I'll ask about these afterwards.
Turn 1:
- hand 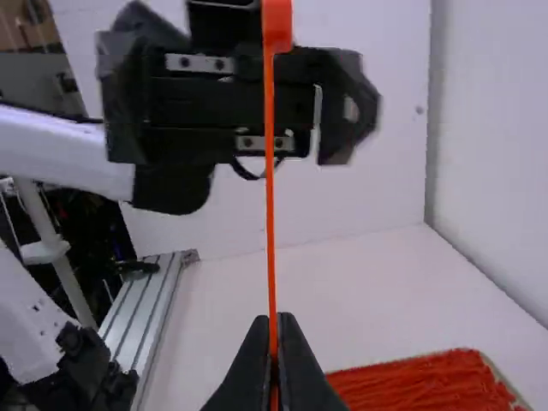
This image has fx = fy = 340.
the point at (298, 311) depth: 66.7 cm
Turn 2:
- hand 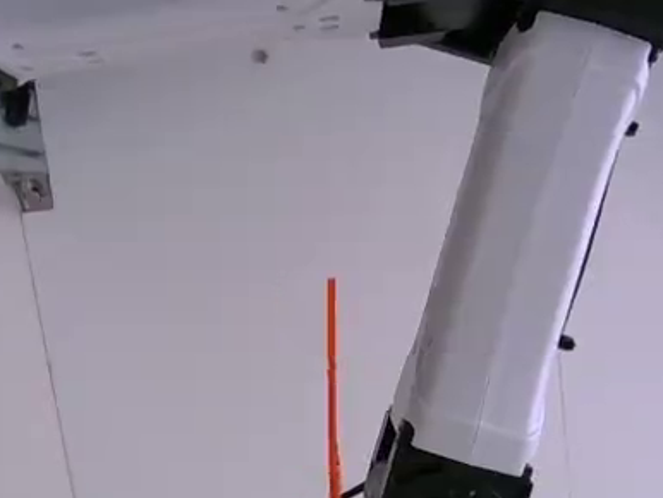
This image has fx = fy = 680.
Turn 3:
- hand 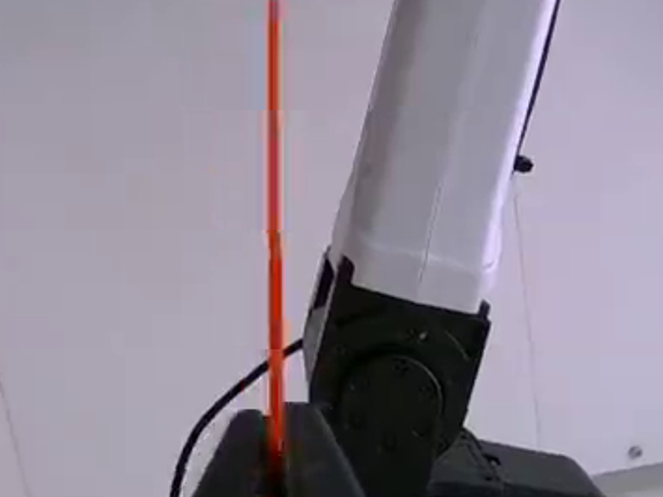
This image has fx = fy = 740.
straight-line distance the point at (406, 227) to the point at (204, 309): 58.9 cm
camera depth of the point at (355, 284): 25.6 cm
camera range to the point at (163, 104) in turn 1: 19.4 cm
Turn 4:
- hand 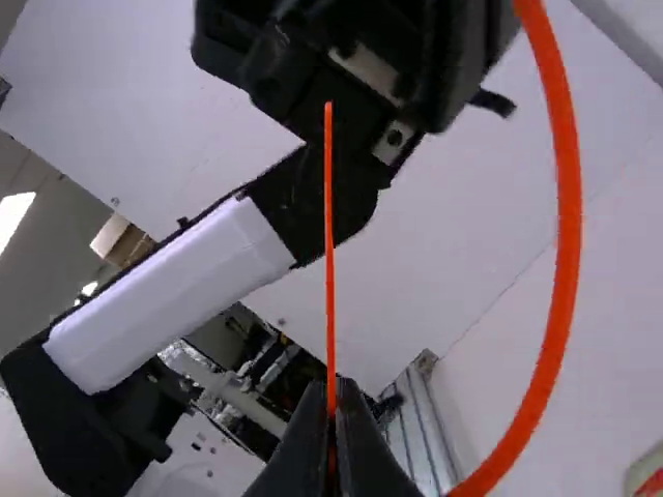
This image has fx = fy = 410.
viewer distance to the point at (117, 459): 27.1 cm
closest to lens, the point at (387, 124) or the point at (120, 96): the point at (387, 124)
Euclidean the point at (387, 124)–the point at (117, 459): 27.6 cm
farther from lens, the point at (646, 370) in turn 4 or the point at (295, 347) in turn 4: the point at (295, 347) in turn 4
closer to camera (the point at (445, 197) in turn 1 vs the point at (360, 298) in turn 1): the point at (360, 298) in turn 1
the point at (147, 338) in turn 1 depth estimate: 60.3 cm
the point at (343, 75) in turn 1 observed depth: 16.1 cm
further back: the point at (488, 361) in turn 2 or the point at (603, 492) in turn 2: the point at (603, 492) in turn 2
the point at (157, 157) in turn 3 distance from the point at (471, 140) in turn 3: 56.4 cm
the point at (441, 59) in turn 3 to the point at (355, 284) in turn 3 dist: 8.3 cm
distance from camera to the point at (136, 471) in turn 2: 79.1 cm
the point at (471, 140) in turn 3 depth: 25.5 cm
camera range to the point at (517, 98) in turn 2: 26.5 cm
